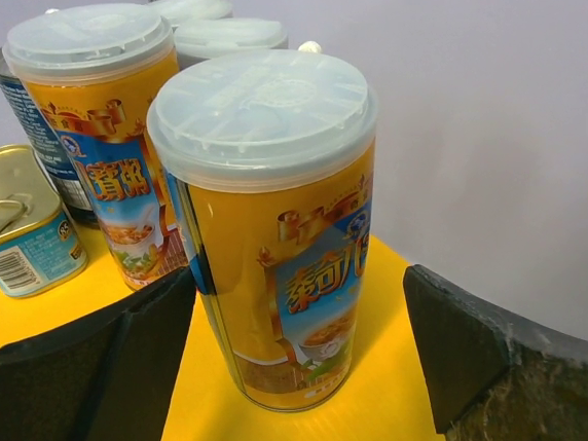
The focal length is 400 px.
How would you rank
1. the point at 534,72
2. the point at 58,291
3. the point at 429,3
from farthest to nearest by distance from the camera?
1. the point at 429,3
2. the point at 534,72
3. the point at 58,291

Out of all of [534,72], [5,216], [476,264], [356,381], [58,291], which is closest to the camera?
[356,381]

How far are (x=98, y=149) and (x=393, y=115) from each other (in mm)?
469

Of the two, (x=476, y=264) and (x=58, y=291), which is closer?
(x=58, y=291)

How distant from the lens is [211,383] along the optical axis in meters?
0.20

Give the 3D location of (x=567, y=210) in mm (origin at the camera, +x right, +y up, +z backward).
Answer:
(321, 12, -460)

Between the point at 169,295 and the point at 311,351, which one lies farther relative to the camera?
the point at 311,351

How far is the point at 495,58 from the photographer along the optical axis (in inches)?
17.00

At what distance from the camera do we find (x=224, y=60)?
0.13 m

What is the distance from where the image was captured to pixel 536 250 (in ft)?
1.69

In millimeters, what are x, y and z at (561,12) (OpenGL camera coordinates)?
(253, 196, -372)

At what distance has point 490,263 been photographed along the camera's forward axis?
0.58 meters

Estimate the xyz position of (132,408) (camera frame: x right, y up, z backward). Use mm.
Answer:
(-39, -45, -96)

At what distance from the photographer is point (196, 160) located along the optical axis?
98 mm

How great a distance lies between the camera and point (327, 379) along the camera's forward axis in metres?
0.18

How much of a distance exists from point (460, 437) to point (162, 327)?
3.35 inches

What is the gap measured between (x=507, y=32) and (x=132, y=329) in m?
0.47

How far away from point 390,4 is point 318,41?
135 millimetres

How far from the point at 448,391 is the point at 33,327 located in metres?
0.23

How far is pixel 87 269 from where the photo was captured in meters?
0.26

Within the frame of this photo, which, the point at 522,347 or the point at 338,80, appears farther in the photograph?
the point at 338,80

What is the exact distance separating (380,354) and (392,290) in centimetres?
4.4

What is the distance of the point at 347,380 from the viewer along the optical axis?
198 mm
